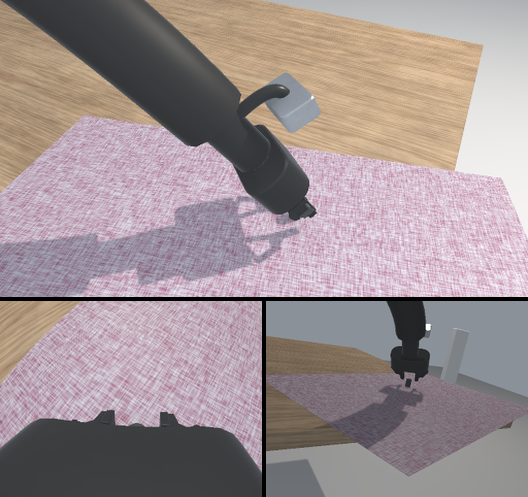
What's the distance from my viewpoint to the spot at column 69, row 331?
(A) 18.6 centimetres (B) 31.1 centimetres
(A) 18.6 centimetres
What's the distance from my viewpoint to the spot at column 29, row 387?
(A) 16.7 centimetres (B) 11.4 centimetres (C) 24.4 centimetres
(A) 16.7 centimetres
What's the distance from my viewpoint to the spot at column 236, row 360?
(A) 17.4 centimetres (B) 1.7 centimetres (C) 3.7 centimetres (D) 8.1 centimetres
(A) 17.4 centimetres
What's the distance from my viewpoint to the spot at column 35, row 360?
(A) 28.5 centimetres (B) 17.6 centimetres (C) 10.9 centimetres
(B) 17.6 centimetres
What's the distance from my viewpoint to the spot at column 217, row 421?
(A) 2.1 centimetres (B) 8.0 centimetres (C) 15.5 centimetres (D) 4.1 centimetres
(C) 15.5 centimetres
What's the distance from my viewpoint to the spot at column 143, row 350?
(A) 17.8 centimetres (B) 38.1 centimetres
(A) 17.8 centimetres
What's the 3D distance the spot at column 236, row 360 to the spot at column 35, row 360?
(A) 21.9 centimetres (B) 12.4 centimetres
(A) 21.9 centimetres
